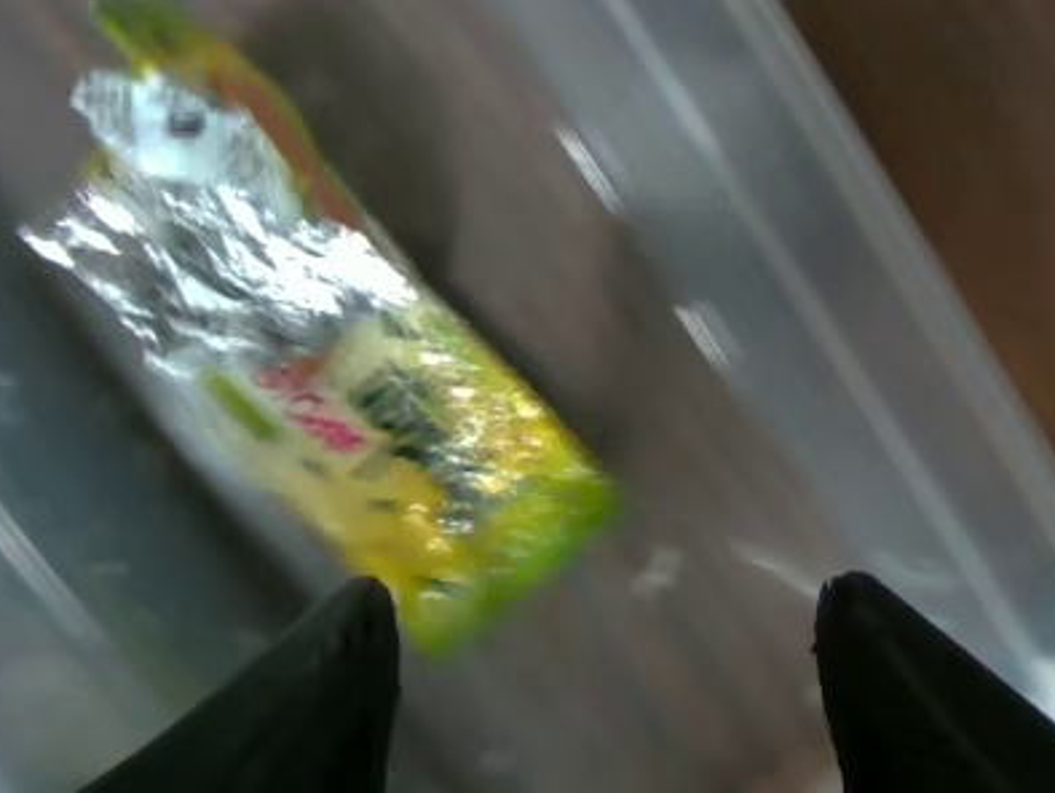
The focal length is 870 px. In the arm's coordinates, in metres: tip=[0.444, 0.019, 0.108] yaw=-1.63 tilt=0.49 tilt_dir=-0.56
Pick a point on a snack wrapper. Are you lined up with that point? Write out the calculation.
Snack wrapper: at (384, 427)
Going straight down, the gripper lands at: (497, 461)
Gap right in the image ~ -0.023 m
Gap up in the image ~ 0.008 m
Image right, in the arm's axes = (cos(yaw), sin(yaw)) = (cos(-1.63), sin(-1.63)) = (-0.059, -0.998)
Image up, in the arm's axes = (-sin(yaw), cos(yaw)) = (0.998, -0.059)
Move = gap right * image right + gap up * image up = -0.023 * (-0.059, -0.998) + 0.008 * (0.998, -0.059) = (0.009, 0.022) m
Target = tip + move = (0.444, 0.019) + (0.009, 0.022) = (0.453, 0.041) m
Length of the move = sqrt(0.009**2 + 0.022**2) = 0.024 m
Lined up (within 0.02 m)? 0.024 >= 0.02, so no
